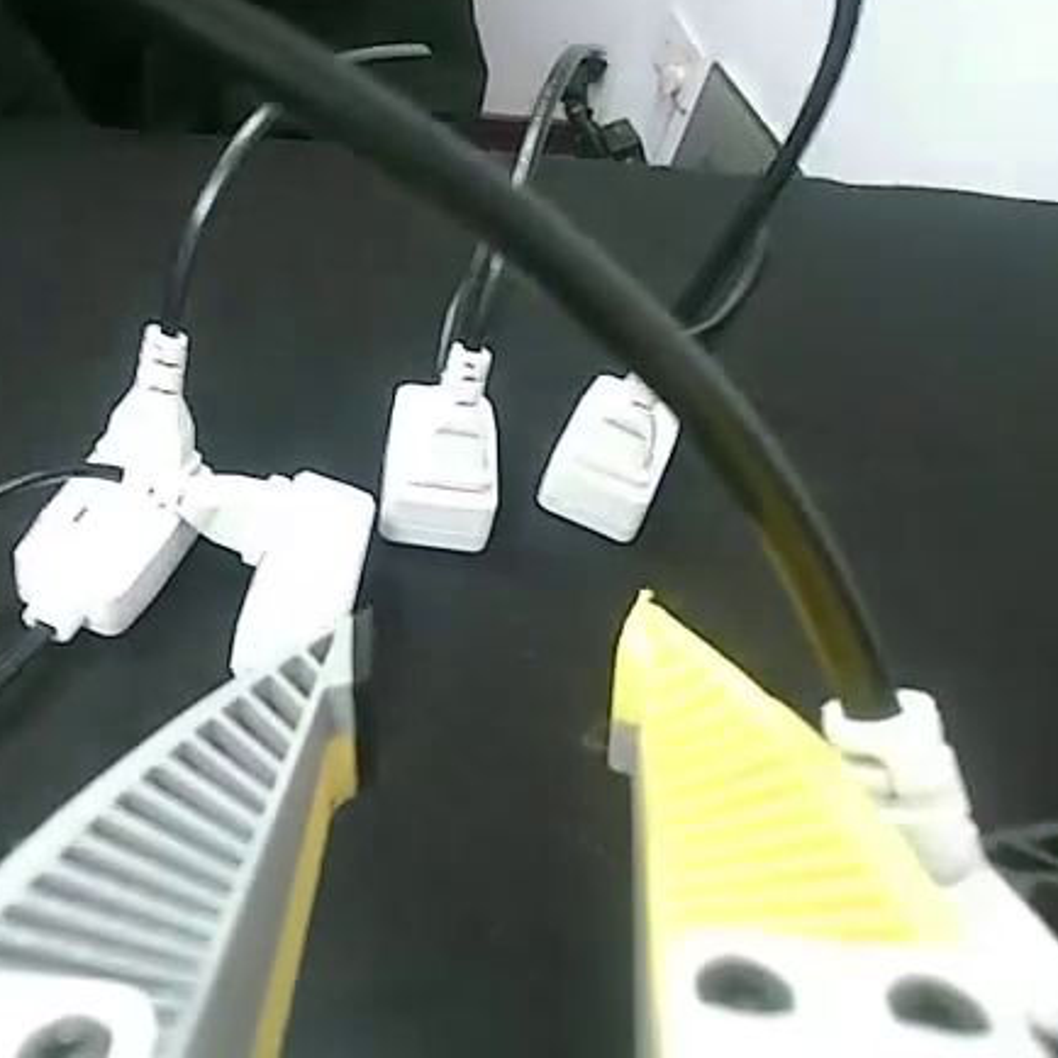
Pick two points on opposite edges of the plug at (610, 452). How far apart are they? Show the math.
Actual size: about 3.1 cm
Endpoints: (563, 430), (662, 476)
Size in pixels = sqrt((662 - 563)^2 + (476 - 430)^2) = 109 px
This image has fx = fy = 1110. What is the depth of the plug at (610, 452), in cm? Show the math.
Distance = focal length * actual size / size in pixels = 1110 * 3.1 / 109 = 31.6 cm
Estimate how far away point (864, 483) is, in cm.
35.4
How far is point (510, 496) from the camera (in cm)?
32.2
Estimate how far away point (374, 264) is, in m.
0.389
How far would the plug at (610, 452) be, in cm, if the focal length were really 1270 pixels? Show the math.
Distance = focal length * actual size / size in pixels = 1270 * 3.1 / 109 = 36.1 cm
